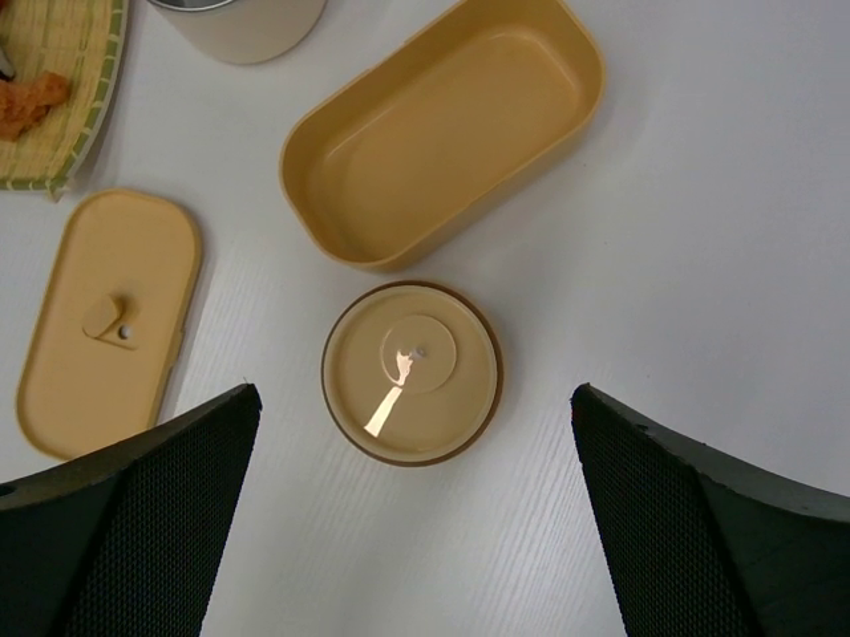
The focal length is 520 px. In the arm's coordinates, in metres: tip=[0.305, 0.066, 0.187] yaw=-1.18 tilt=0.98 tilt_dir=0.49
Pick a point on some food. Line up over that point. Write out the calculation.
Food: at (24, 102)
Spot straight below the gripper: (452, 383)
Error right in the image ≈ -0.290 m
Error up in the image ≈ 0.184 m
Image right, in the arm's axes = (cos(yaw), sin(yaw)) = (cos(-1.18), sin(-1.18)) = (0.381, -0.925)
Image up, in the arm's axes = (-sin(yaw), cos(yaw)) = (0.925, 0.381)
Move = error right × image right + error up × image up = -0.290 × (0.381, -0.925) + 0.184 × (0.925, 0.381) = (0.060, 0.338) m
Target = tip + move = (0.305, 0.066) + (0.060, 0.338) = (0.365, 0.404) m
Distance to move = √(0.060² + 0.338²) = 0.343 m
Already lined up (within 0.02 m)? 0.343 ≥ 0.02, so no
